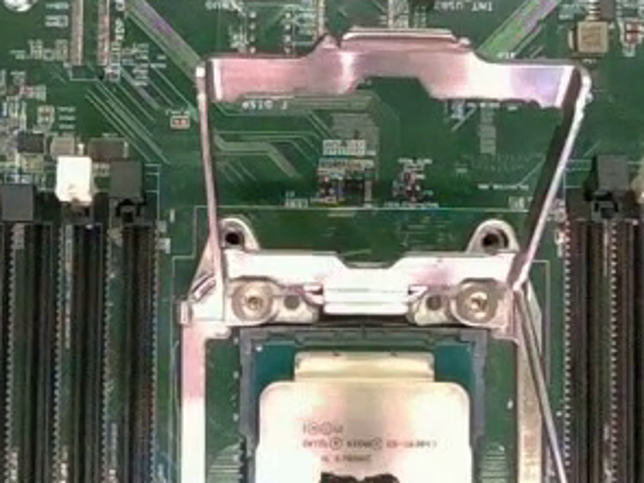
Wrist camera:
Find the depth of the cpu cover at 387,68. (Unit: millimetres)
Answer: 129 mm
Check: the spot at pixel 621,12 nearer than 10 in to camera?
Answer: Yes
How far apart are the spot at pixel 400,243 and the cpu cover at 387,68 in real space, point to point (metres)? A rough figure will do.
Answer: 0.06 m
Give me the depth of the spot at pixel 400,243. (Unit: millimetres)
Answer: 185 mm
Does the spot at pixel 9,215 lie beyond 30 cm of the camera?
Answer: No
